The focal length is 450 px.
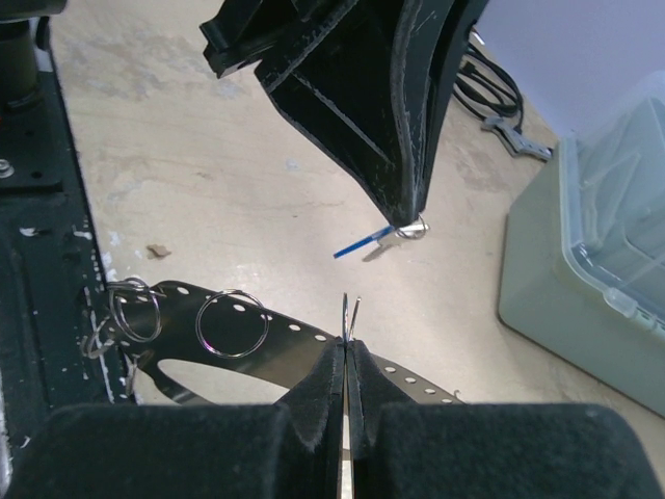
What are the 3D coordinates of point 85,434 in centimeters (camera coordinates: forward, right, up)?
(3.4, -1.8, -1.4)

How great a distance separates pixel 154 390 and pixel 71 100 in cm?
26.0

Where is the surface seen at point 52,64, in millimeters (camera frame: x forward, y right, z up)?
(402, -244, 161)

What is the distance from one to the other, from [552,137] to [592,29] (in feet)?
0.582

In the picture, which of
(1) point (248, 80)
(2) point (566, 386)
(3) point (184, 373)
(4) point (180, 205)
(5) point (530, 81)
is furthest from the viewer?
(5) point (530, 81)

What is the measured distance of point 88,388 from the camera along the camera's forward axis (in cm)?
26.8

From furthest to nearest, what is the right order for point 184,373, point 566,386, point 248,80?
point 248,80, point 566,386, point 184,373

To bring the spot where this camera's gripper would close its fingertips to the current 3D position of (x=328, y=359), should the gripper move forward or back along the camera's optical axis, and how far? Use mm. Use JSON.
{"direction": "back", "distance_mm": 30}

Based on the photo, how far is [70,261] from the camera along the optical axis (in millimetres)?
307

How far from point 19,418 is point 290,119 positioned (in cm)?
21.8

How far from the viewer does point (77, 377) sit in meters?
0.268

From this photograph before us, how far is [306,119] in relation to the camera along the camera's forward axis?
0.179m

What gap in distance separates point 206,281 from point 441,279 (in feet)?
0.729

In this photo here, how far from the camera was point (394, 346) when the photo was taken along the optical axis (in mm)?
370

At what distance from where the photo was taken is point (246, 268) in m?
0.358

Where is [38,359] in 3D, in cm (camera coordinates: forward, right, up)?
(26.6, -17.0, -6.4)

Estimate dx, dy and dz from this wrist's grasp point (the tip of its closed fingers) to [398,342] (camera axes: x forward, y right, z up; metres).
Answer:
(0.227, 0.051, -0.050)

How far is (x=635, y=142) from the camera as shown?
36.8cm

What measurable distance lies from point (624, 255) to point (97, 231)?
1.278 feet

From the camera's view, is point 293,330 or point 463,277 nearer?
point 293,330

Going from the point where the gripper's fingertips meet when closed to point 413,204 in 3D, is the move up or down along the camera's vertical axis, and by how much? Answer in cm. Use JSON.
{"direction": "up", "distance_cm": 4.7}

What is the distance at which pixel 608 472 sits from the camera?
0.098 feet

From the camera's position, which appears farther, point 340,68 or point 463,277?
point 463,277

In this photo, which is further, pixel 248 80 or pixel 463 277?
pixel 248 80

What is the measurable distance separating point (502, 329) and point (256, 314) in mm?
343

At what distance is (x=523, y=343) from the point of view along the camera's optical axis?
1.412 feet

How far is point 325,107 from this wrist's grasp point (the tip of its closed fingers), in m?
0.087
